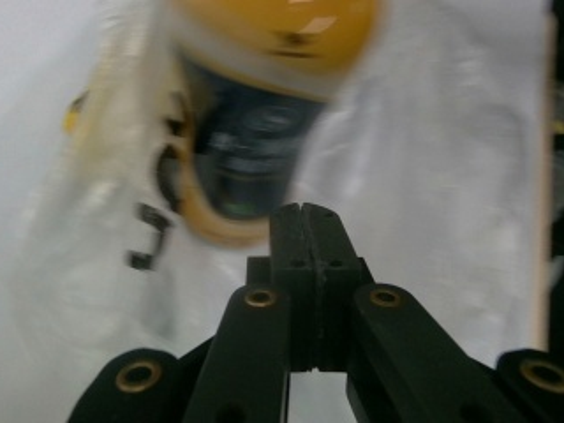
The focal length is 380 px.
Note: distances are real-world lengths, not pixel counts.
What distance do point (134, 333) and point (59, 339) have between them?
0.031 meters

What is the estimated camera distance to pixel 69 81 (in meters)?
0.212

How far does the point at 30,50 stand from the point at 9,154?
0.241ft

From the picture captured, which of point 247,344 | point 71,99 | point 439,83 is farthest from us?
point 439,83

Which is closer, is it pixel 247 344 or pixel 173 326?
pixel 247 344

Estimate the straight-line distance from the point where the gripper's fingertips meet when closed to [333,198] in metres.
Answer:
0.111

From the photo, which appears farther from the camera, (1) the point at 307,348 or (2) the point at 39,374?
(2) the point at 39,374

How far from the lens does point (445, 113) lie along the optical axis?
0.895 ft

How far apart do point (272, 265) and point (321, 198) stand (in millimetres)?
139

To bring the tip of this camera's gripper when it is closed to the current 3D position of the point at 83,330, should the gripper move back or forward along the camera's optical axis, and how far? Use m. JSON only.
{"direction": "forward", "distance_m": 0.045}

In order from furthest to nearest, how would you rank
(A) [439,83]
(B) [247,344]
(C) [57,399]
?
(A) [439,83]
(C) [57,399]
(B) [247,344]

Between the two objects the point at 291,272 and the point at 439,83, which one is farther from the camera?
the point at 439,83

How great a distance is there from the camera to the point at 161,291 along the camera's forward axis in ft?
0.566

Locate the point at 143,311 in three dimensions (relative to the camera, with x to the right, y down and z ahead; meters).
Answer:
(-0.062, 0.044, 0.168)

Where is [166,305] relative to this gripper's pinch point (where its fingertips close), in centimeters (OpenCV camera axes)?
(-5.7, 3.5, 5.7)

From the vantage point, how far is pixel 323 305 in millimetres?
80

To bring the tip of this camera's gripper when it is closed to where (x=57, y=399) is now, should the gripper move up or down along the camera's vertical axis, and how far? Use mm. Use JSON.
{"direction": "down", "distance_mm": 67}

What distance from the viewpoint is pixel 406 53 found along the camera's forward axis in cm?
29.3

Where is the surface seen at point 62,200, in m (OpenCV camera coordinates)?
(-0.107, -0.006, 0.181)

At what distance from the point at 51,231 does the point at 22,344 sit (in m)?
0.051

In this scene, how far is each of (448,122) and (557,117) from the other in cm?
137.0

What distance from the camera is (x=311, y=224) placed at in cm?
10.3

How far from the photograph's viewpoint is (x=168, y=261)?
17.9cm

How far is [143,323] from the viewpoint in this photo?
6.51 inches

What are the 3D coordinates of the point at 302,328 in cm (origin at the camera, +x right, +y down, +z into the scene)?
(0.4, 2.5, 8.1)

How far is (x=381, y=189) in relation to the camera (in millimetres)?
230

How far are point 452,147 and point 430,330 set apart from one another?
22.3cm
